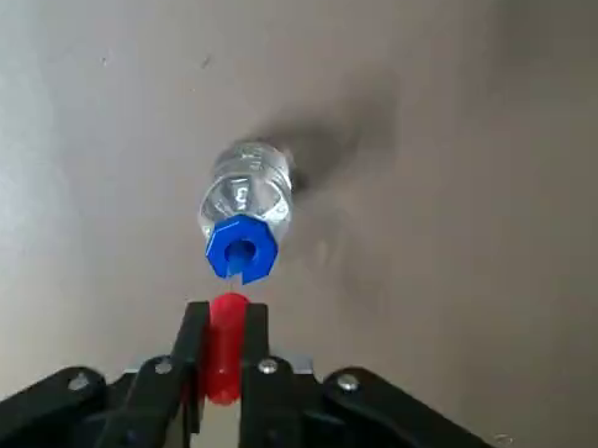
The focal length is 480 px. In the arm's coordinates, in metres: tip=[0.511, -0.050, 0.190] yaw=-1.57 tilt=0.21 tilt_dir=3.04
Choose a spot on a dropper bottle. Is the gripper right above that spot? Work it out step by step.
Dropper bottle: at (253, 186)
Spot straight below the gripper: (244, 194)
Gap right in the picture ~ 0.004 m
Gap up in the picture ~ -0.001 m
Picture right, in the arm's axes = (cos(yaw), sin(yaw)) = (cos(-1.57), sin(-1.57)) = (0.001, -1.000)
Picture up, in the arm's axes = (-sin(yaw), cos(yaw)) = (1.000, 0.001)
Move = gap right * picture right + gap up * picture up = 0.004 * (0.001, -1.000) + (-0.001) * (1.000, 0.001) = (-0.001, -0.004) m
New position = tip + move = (0.511, -0.050) + (-0.001, -0.004) = (0.510, -0.054) m
Length of the move = sqrt((-0.001)**2 + (-0.004)**2) = 0.004 m
Lined up (within 0.02 m)? 0.004 < 0.02, so yes
